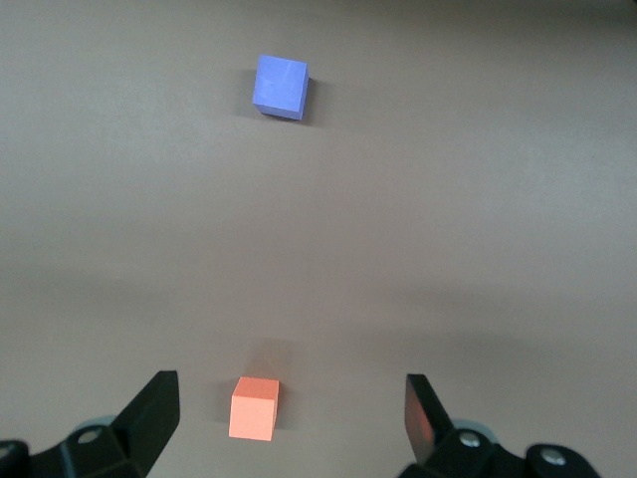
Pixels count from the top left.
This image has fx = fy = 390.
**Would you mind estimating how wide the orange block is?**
6.4 centimetres

